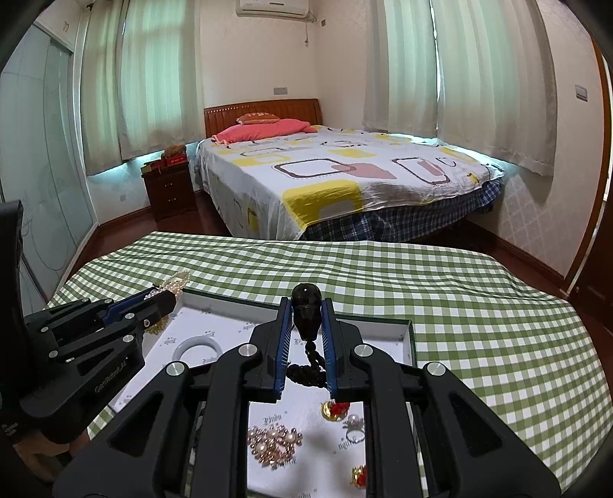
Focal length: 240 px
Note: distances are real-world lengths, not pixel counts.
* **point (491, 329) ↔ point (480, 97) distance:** 147 cm
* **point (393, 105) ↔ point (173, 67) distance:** 209 cm
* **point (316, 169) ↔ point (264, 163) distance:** 22 cm
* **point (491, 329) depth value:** 25 cm
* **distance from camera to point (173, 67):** 152 cm
